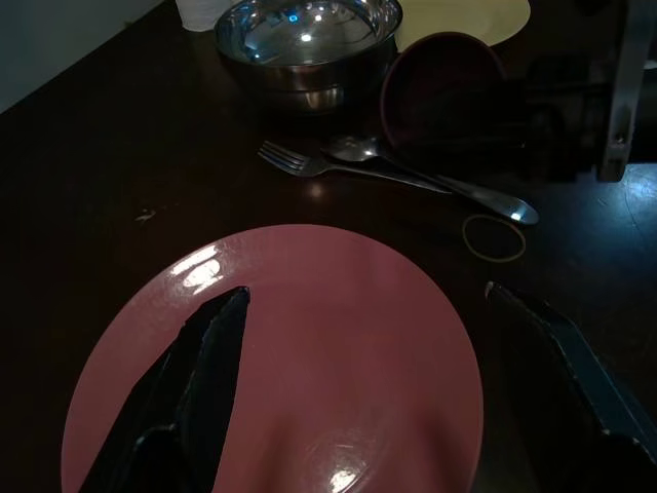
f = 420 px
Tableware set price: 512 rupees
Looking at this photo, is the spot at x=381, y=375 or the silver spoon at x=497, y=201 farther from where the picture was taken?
The silver spoon at x=497, y=201 sits farther back.

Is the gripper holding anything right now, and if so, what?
Nothing, its jaws are open

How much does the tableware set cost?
The tableware set costs 512 rupees.

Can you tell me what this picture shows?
A robot gripper's open jaws reach over a pink plate on a dark table, with a fork, a spoon, a shiny metal bowl and other tableware beyond it.

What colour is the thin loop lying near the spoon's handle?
Yellowish

